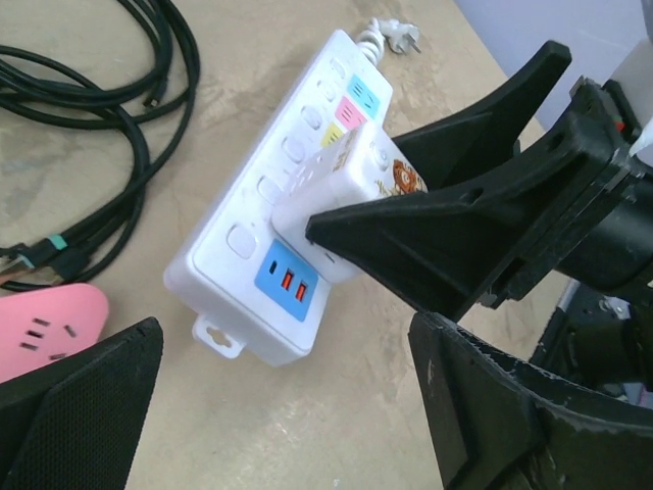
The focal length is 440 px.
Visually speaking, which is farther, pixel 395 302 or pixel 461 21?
pixel 461 21

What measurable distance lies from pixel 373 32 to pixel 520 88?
301 mm

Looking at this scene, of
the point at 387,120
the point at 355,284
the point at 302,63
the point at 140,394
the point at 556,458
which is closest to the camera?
the point at 556,458

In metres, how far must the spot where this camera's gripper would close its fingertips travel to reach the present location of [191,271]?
0.064

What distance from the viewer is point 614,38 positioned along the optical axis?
0.543m

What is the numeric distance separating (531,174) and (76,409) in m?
0.146

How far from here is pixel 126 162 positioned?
0.965 ft

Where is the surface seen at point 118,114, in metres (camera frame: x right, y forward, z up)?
(-0.137, 0.285, 0.086)

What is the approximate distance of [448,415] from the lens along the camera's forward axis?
124mm

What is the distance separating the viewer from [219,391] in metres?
0.282

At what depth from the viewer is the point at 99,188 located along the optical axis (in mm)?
281

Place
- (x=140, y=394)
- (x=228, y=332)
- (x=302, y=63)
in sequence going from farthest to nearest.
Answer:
(x=302, y=63), (x=228, y=332), (x=140, y=394)

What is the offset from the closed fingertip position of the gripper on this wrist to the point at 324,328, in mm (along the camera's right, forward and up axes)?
(10, 189, -38)

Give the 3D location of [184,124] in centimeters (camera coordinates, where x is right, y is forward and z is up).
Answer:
(-10.0, 30.4, 8.4)

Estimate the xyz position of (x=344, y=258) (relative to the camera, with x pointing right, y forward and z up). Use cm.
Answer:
(0.8, 21.0, -0.7)

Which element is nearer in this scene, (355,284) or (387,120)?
(355,284)

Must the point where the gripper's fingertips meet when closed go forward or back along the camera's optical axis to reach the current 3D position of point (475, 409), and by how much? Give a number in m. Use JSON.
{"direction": "back", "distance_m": 0.042}

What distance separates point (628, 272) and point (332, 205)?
0.127 meters

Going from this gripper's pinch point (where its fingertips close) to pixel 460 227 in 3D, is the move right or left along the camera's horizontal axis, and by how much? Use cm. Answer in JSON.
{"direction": "right", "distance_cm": 6.4}

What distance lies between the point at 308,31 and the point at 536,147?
333 millimetres

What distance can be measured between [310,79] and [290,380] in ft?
0.718

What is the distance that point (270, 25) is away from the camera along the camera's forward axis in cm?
40.1

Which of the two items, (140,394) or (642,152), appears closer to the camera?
(140,394)

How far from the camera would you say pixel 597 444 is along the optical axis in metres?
0.062

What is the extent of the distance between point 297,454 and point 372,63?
360mm

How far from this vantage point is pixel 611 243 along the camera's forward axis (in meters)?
0.176

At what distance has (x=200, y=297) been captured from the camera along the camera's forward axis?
0.644 feet
